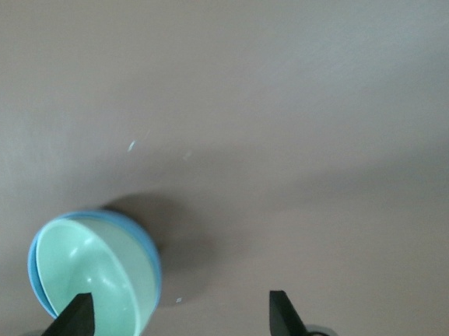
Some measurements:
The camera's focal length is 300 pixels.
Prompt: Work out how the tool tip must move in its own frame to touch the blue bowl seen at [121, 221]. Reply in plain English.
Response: The TCP reaches the blue bowl seen at [121, 221] after a tool-frame translation of 6.8 cm to the left, 1.1 cm up and 13.7 cm forward.

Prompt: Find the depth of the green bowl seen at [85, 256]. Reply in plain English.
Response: From the lens, the green bowl seen at [85, 256] is about 32.2 cm away.

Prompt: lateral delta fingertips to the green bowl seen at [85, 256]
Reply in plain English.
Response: Compared with the fingertips, the green bowl seen at [85, 256] sits off to the side by 11.3 cm to the left.

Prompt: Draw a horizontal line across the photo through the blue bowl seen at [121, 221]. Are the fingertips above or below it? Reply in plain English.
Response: In the photo, the fingertips are below the blue bowl seen at [121, 221].

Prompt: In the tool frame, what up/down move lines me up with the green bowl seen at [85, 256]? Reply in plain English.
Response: The up/down offset of the green bowl seen at [85, 256] from the tool axis, in the tool frame, is 3.2 cm down.

